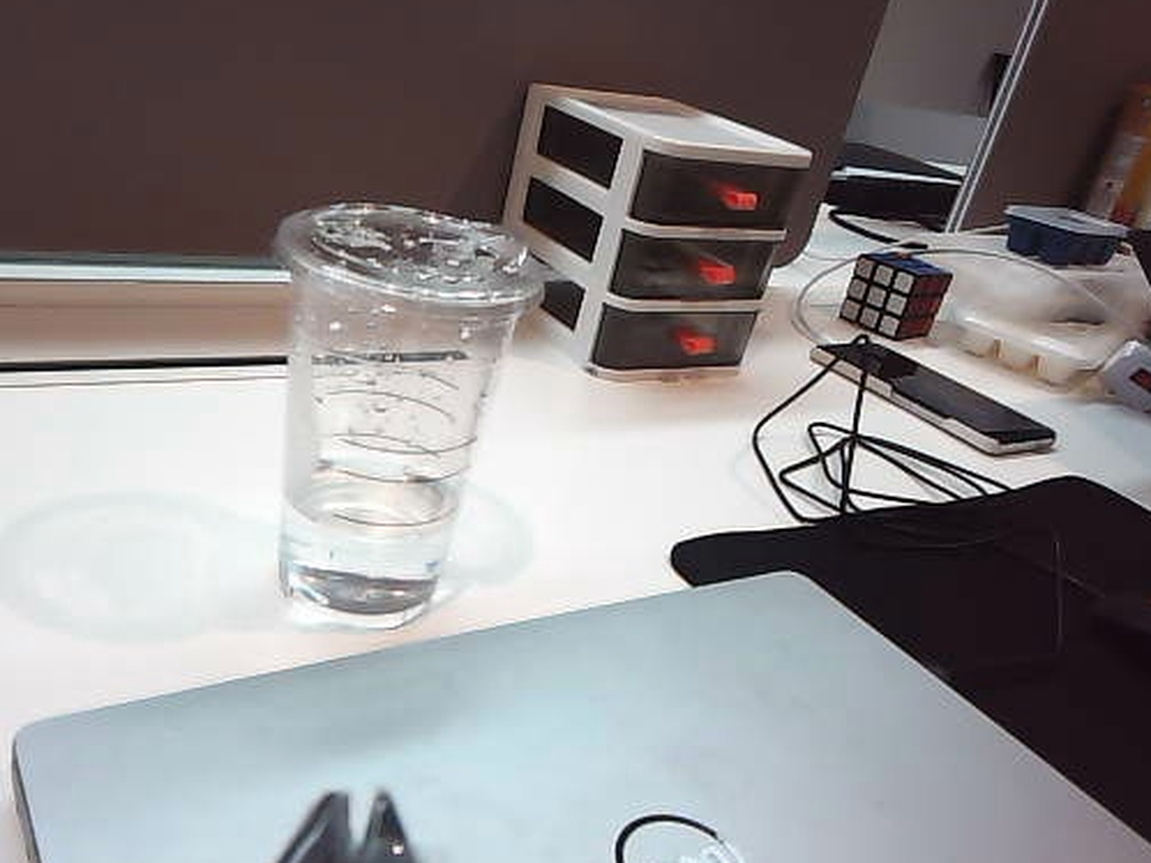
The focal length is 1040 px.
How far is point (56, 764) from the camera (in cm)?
28.8
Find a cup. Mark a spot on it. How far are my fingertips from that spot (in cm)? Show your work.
Where the fingertips would meet: pixel (357, 835), depth ≈ 9.5 cm
Cup: pixel (411, 298), depth ≈ 33.3 cm
Ahead = object depth - fingertip depth = 33.3 - 9.5 = 23.8 cm
Right of the fingertips ≈ -0.6 cm
Down from the fingertips ≈ -7.5 cm
Total distance = √(ahead² + right² + down²) = √(23.8² + (-0.6)² + (-7.5)²) = 25.0 cm
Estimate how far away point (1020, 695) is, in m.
0.430
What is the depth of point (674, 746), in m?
0.340
